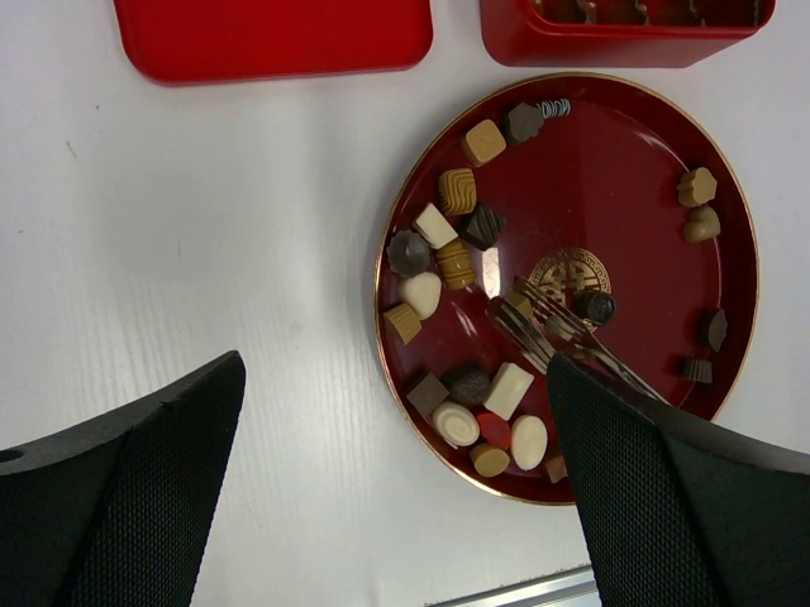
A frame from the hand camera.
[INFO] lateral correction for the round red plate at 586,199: right
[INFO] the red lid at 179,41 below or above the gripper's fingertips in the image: above
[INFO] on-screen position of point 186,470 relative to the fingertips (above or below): below
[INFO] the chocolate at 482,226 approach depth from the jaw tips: 17.0cm
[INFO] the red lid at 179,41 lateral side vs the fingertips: left
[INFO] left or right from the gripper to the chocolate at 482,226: right
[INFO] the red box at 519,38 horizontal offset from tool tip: 7.6cm right
